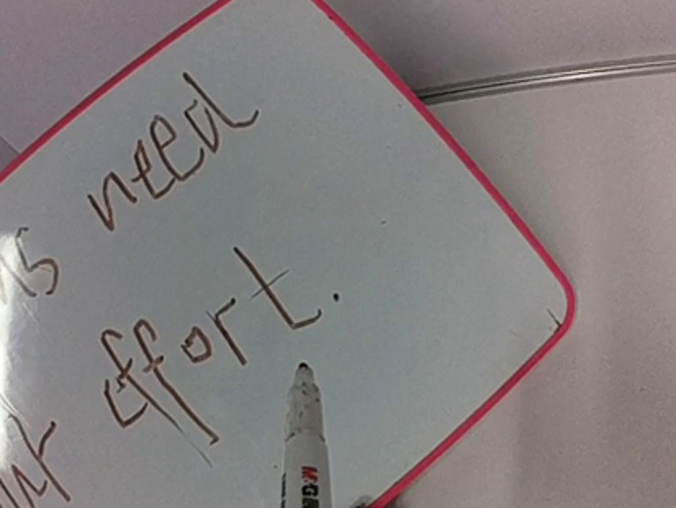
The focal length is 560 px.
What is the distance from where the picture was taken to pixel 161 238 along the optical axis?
308mm

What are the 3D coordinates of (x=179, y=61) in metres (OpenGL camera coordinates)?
(-0.096, 0.119, -0.324)

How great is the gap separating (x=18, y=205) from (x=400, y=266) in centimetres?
23.0

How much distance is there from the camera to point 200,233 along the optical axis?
1.021ft

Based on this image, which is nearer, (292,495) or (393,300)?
(292,495)

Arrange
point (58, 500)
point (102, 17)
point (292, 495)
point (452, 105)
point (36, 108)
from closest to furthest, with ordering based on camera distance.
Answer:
point (292, 495) < point (58, 500) < point (452, 105) < point (102, 17) < point (36, 108)

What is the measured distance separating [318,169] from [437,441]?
171 mm

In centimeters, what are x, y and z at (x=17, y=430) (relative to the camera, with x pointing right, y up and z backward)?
(-18.7, -10.2, -28.2)

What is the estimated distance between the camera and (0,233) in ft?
0.973

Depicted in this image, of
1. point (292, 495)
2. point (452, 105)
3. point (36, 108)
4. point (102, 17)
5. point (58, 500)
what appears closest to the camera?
point (292, 495)

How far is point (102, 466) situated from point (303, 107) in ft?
0.788

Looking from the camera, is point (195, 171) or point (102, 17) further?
point (102, 17)

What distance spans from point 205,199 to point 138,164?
0.046 m

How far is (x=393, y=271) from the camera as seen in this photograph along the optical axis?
0.320 m

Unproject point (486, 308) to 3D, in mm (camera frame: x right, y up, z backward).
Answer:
(88, -32, -323)

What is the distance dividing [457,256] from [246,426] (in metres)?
0.155

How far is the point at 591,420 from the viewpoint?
0.994 feet

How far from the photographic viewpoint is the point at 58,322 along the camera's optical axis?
29.4 centimetres

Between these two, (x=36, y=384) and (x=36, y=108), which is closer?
(x=36, y=384)

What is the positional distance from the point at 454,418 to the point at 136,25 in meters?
0.539

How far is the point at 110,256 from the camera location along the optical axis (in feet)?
0.995

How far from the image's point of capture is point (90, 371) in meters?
0.293

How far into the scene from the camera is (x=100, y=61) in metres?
0.641
